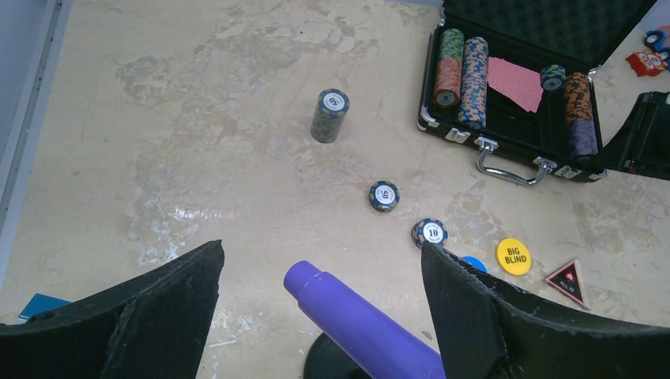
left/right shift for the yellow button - 24.3 centimetres right
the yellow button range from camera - 45.4 centimetres
